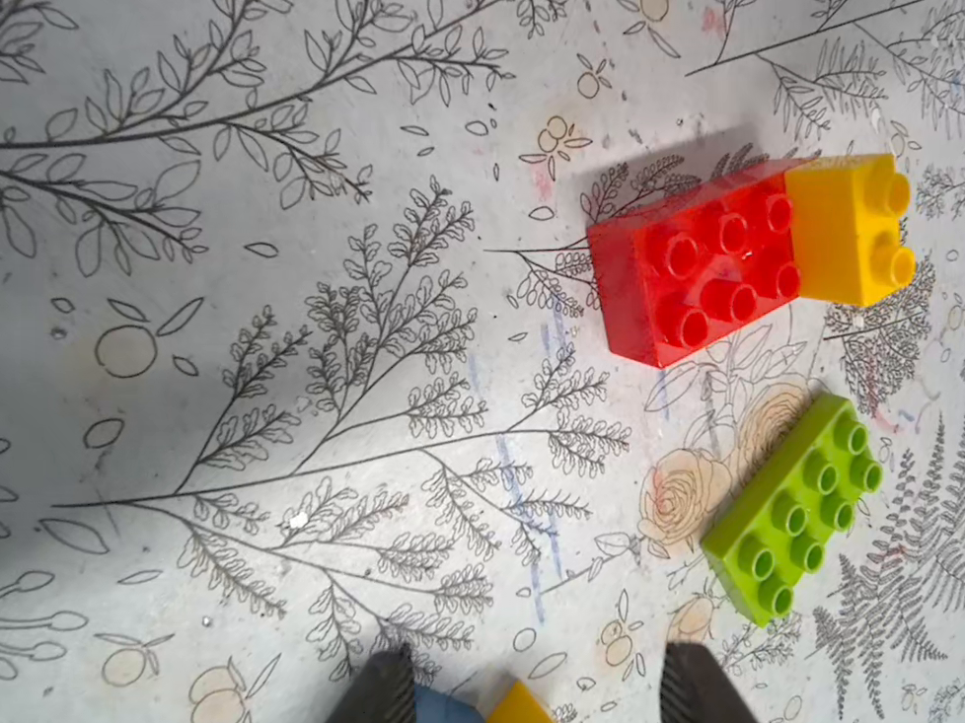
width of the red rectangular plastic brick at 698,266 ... 3.3 cm
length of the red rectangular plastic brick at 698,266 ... 5.1 cm
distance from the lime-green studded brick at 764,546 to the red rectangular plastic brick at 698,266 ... 8.4 cm
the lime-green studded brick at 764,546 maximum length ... 6.4 cm
